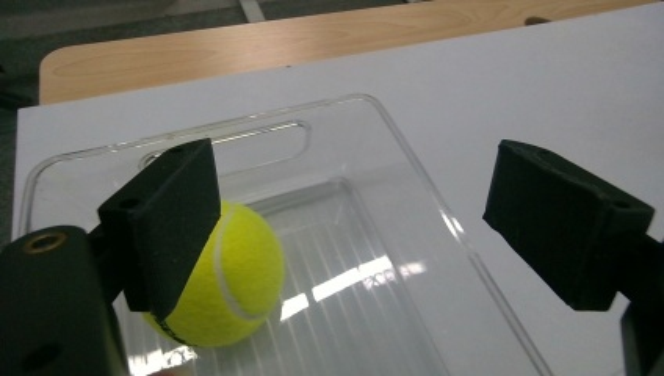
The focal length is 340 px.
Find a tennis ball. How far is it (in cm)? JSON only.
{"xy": [229, 296], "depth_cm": 13.5}
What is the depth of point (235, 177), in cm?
22.7
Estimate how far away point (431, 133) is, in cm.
27.4
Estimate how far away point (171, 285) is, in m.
0.076
